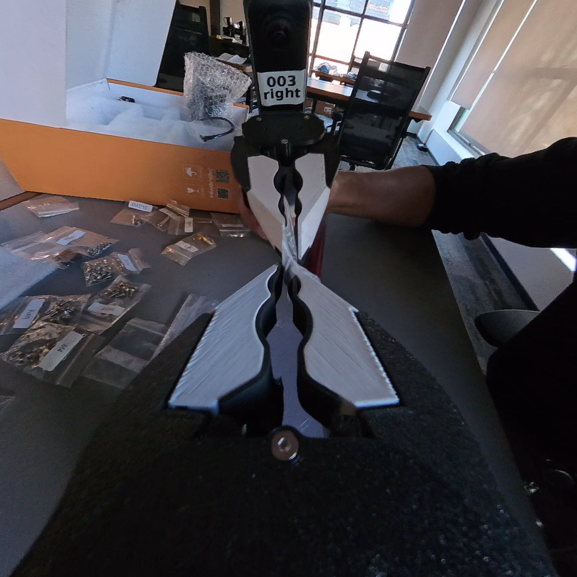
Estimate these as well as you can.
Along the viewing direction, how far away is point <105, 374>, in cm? about 18.5 centimeters
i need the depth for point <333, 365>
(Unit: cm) about 7.4 centimeters
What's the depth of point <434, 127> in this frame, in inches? about 170.7 inches
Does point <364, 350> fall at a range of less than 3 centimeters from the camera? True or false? false
